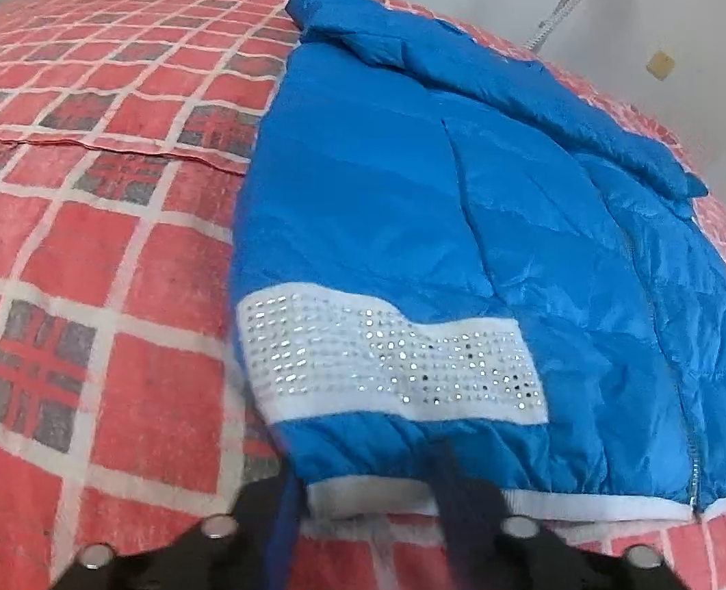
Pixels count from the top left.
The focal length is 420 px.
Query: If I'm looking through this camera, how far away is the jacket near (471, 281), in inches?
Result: Around 6.1 in
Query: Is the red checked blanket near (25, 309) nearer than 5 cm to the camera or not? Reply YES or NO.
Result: NO
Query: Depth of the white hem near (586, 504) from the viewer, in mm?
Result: Around 118 mm
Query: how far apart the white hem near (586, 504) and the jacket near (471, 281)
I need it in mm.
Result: Around 93 mm
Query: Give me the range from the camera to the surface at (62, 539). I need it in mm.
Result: Around 77 mm
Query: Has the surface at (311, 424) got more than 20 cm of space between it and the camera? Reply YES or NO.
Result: NO
